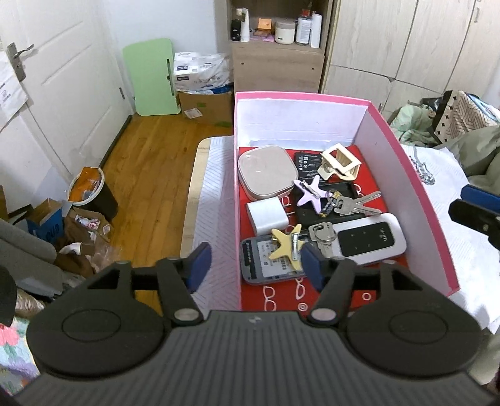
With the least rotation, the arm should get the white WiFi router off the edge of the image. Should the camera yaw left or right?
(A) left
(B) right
(A) left
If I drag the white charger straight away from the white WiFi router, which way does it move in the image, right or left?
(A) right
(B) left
(B) left
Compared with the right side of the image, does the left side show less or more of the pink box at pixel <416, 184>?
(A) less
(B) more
(A) less
